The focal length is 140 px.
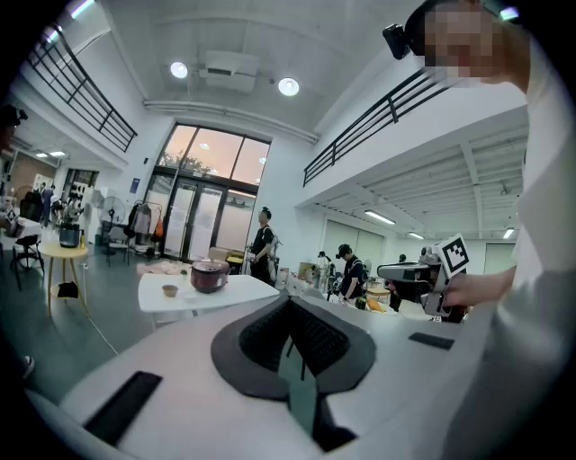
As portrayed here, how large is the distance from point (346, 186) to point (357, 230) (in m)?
3.20

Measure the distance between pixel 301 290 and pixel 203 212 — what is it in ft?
11.15

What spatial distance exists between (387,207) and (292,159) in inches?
121.94

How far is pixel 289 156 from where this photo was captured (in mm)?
4049

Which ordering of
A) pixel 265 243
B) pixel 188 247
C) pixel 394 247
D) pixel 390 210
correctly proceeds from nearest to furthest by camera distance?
1. pixel 265 243
2. pixel 390 210
3. pixel 188 247
4. pixel 394 247

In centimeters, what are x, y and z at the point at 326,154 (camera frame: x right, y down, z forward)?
(91.5, -192.7, 314.2)

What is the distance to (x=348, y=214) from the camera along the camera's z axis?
4.64 m

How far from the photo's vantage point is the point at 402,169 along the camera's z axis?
165.0 cm

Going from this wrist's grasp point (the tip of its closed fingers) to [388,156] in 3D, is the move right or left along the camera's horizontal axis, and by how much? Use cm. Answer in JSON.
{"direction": "right", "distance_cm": 117.3}

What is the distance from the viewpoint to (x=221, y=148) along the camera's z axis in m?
3.67

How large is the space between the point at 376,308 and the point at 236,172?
5.18 metres

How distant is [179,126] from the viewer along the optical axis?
3.13 metres

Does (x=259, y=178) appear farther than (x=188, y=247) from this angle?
Yes

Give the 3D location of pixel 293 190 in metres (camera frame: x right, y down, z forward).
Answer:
(0.114, -1.219, 4.069)

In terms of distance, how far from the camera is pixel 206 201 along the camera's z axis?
3533 mm

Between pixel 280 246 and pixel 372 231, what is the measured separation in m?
3.89

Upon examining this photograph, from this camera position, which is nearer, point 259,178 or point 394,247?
point 259,178

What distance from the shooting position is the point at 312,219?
425.6cm

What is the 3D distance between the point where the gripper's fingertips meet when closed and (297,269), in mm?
4100

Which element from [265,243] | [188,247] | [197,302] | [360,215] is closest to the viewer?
[197,302]

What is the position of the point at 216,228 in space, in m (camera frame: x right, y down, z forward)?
(-2.095, -0.030, 3.603)

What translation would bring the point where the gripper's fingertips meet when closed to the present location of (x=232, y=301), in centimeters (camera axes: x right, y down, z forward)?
(-43.9, 48.7, 80.1)

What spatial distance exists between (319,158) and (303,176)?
895 millimetres

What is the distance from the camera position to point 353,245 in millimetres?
4793

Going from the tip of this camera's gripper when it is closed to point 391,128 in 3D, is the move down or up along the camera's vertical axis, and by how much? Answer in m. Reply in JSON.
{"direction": "up", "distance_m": 1.386}

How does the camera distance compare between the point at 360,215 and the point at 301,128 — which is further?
the point at 360,215

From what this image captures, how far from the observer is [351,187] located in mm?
2390
